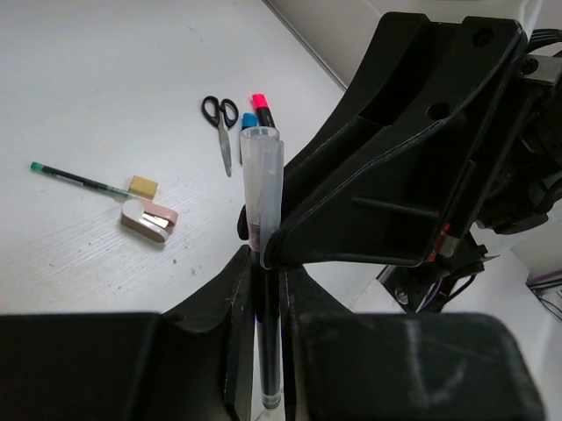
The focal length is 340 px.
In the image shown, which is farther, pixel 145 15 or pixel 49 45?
pixel 145 15

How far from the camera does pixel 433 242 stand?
0.473 feet

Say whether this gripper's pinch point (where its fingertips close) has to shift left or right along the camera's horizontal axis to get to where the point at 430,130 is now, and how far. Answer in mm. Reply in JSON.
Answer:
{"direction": "right", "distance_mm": 57}

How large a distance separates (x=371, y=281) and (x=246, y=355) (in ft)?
1.614

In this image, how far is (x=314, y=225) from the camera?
111mm

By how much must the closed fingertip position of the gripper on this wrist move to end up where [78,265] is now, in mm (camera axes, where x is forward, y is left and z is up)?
(229, 222, -39)

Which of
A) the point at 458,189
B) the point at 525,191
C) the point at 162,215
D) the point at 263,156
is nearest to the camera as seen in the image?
the point at 263,156

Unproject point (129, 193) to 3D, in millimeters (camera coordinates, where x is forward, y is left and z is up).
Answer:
(437, 197, 28)

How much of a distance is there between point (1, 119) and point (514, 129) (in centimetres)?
52.0

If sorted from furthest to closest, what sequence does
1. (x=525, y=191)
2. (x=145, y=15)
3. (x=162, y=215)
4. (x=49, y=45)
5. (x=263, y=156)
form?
(x=145, y=15), (x=49, y=45), (x=162, y=215), (x=525, y=191), (x=263, y=156)

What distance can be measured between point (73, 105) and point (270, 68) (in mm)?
391

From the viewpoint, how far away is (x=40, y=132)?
0.427 meters

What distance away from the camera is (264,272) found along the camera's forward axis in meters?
0.119

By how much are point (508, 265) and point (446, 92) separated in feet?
2.636

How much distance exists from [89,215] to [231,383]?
1.317 feet

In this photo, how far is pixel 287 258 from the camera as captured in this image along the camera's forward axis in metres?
0.111

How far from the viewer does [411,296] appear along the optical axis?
22.99 inches

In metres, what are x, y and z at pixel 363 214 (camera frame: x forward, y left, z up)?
(0.124, -0.029, 0.000)

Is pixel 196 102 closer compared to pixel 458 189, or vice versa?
pixel 458 189

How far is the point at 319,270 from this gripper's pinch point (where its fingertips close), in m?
0.390

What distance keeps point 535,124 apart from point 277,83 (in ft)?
1.913

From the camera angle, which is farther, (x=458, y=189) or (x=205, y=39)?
(x=205, y=39)

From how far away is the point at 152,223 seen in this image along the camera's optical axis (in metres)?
0.416

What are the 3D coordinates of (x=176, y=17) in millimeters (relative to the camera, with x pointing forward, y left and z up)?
(650, 203, 378)

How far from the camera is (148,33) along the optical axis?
59.6 cm

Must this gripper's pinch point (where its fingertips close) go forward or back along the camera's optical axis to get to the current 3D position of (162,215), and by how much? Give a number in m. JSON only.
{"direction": "forward", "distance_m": 0.278}

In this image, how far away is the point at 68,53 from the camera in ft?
1.640
